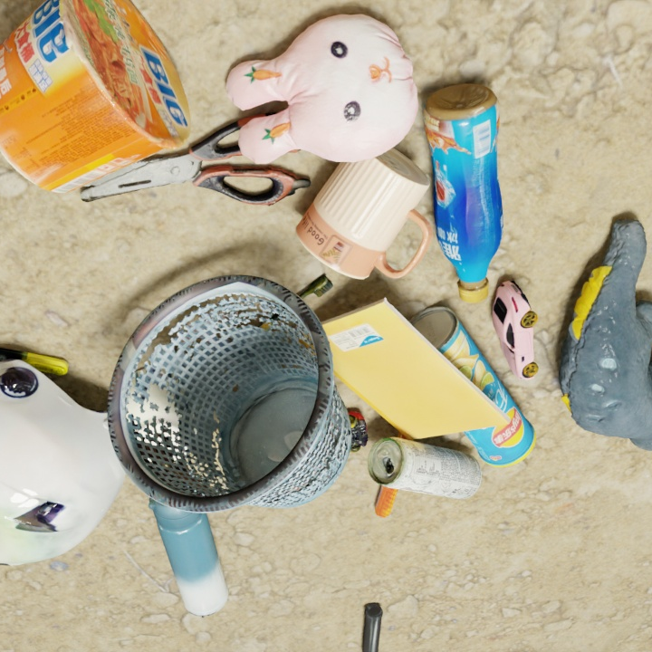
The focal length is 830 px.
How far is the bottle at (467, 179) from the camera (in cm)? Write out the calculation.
Edges: (460, 83), (471, 303)
Actual size across the view: about 20.9 cm
Apparent size = sqrt((471 - 460)^2 + (303 - 83)^2) = 220 px
Depth = focal length * actual size / apparent size = 830 * 20.9 / 220 = 78.8 cm
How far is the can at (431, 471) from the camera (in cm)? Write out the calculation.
Edges: (368, 458), (481, 480)
Actual size across the view: about 13.7 cm
Apparent size = sqrt((481 - 368)^2 + (480 - 458)^2) = 115 px
Depth = focal length * actual size / apparent size = 830 * 13.7 / 115 = 98.9 cm
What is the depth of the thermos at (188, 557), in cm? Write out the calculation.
Edges: (168, 506), (206, 615)
Actual size across the view: about 14.7 cm
Apparent size = sqrt((206 - 168)^2 + (615 - 506)^2) = 115 px
Depth = focal length * actual size / apparent size = 830 * 14.7 / 115 = 106.1 cm
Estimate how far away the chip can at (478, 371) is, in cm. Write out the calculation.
Edges: (417, 313), (519, 461)
Actual size across the view: about 20.2 cm
Apparent size = sqrt((519 - 417)^2 + (461 - 313)^2) = 180 px
Depth = focal length * actual size / apparent size = 830 * 20.2 / 180 = 93.1 cm
